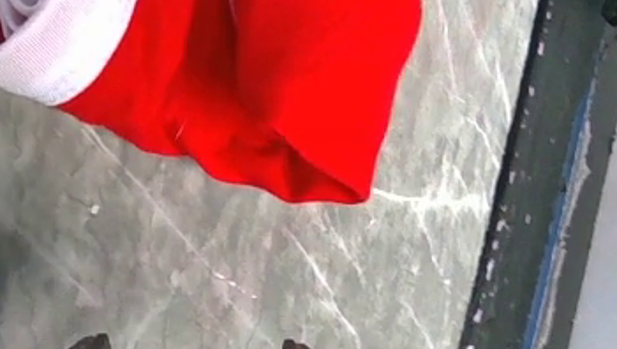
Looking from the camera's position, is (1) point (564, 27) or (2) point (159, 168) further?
(1) point (564, 27)

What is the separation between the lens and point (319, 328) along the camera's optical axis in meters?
0.250

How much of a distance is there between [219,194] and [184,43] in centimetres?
5.3

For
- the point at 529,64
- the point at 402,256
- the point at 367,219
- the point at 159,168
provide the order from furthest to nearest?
the point at 529,64
the point at 402,256
the point at 367,219
the point at 159,168

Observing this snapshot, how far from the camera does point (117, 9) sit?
14.7 centimetres

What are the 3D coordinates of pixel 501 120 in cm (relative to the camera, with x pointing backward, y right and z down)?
(-34.4, 8.2, -2.2)

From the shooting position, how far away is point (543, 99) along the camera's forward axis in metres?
0.377

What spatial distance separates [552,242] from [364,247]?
0.543ft

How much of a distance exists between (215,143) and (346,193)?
0.034 meters

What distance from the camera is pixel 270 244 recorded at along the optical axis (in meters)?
0.226

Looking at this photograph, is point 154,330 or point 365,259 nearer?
point 154,330

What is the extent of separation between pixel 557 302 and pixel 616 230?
9.6cm

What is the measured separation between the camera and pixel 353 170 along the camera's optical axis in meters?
0.178

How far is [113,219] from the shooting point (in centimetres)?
18.0

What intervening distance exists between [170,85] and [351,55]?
0.130ft

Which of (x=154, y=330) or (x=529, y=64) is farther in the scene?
(x=529, y=64)

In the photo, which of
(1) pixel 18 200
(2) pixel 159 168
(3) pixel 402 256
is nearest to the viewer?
(1) pixel 18 200

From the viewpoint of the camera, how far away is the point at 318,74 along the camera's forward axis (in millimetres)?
166

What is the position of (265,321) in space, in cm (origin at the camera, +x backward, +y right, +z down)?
(-22.6, -1.3, 4.4)

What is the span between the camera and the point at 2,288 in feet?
0.512

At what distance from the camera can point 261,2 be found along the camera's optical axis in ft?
0.541

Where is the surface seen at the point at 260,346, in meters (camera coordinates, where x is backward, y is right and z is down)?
(-0.226, -0.015, 0.052)

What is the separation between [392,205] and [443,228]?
0.135 feet
